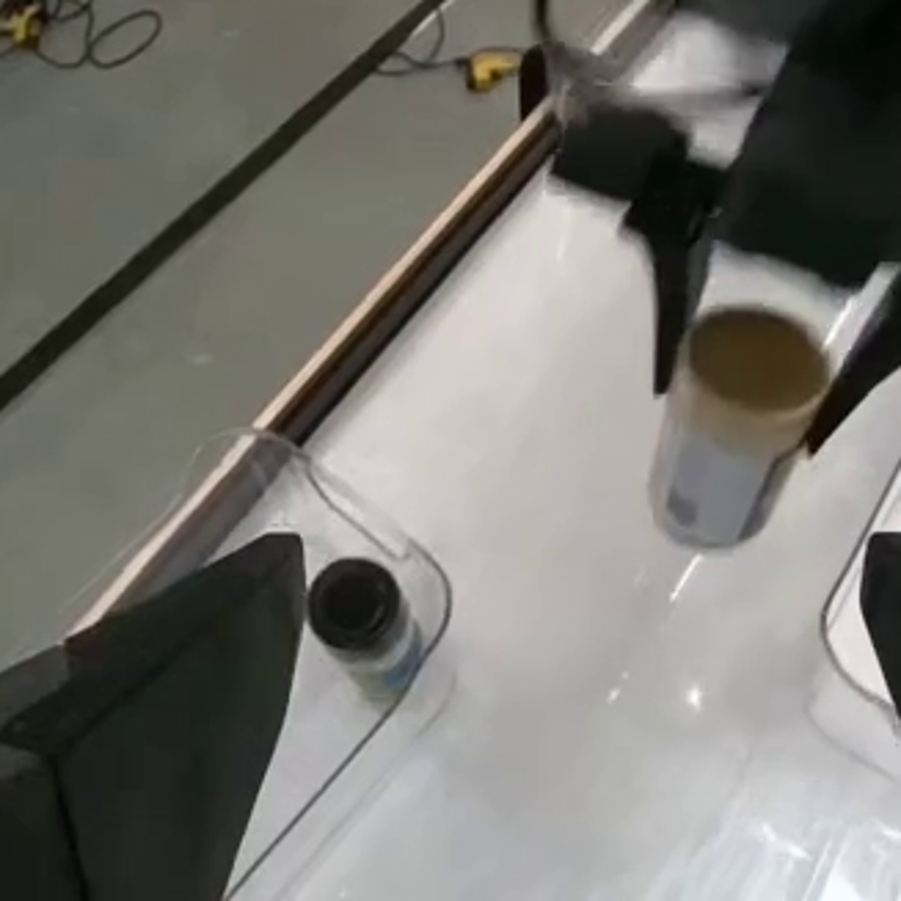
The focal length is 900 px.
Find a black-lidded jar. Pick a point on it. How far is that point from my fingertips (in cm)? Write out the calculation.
Where the fingertips would meet: pixel (589, 569), depth ≈ 11.0 cm
Black-lidded jar: pixel (362, 615), depth ≈ 40.5 cm
Ahead = object depth − fingertip depth = 40.5 − 11.0 = 29.5 cm
Right of the fingertips ≈ -7.6 cm
Down from the fingertips ≈ 7.3 cm
Total distance = √(ahead² + right² + down²) = √(29.5² + (-7.6)² + 7.3²) = 31.3 cm
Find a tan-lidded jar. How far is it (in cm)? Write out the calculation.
Position in the image: (753, 365)
Opposite edges: (668, 403), (796, 454)
Apparent span = √((796 − 668)² + (454 − 403)²) = 138 px
Real span ≈ 5.1 cm
Depth = focal length × real span ÷ apparent span = 900 × 5.1 ÷ 138 = 33.3 cm
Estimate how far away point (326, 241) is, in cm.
184.1
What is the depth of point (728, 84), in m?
0.742
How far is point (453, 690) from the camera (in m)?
0.492
